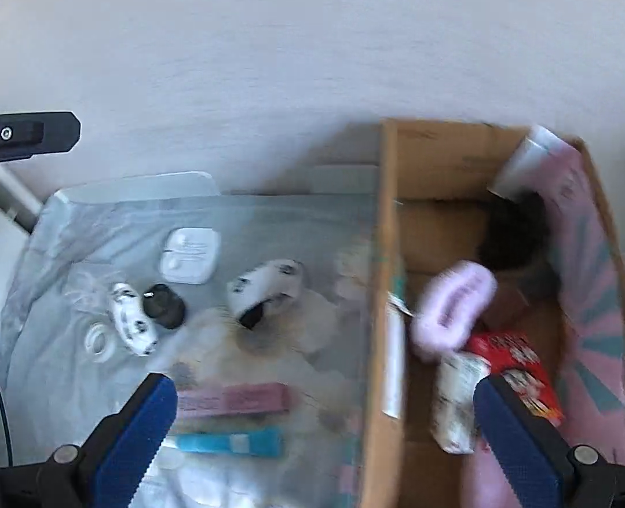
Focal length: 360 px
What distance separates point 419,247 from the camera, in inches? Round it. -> The picture puts point 419,247 at a depth of 12 in.
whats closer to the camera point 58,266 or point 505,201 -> The nearer to the camera, of point 58,266 and point 505,201, is point 505,201.
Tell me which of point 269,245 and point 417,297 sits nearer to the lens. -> Comparing point 269,245 and point 417,297, the smaller distance from the camera belongs to point 417,297.
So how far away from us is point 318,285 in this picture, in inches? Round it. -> In this image, the depth of point 318,285 is roughly 12 in.
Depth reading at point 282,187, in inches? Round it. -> Point 282,187 lies at roughly 14 in from the camera.
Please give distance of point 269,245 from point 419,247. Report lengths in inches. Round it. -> In the real scene, point 269,245 and point 419,247 are separated by 5 in, point to point.
